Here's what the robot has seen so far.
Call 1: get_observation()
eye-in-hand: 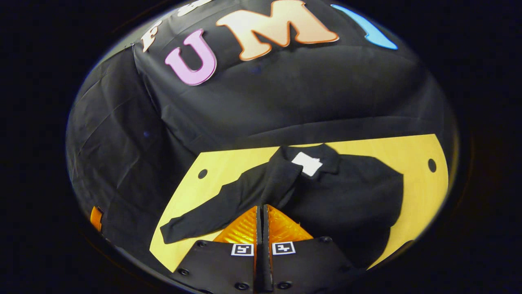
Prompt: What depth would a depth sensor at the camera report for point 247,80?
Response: 17.5 inches

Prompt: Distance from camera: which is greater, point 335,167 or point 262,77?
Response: point 262,77

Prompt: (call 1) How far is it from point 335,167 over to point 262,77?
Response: 16.8 inches

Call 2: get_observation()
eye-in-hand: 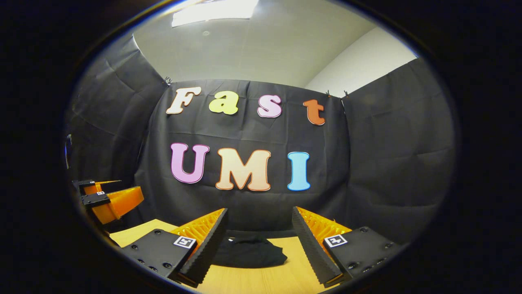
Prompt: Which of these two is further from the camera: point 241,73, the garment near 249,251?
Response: point 241,73

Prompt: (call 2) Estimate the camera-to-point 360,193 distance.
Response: 30.1 inches

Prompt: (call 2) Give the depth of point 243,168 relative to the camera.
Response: 34.5 inches

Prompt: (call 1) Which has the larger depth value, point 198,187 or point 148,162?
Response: point 148,162

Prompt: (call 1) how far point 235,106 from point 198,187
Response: 16.9 inches

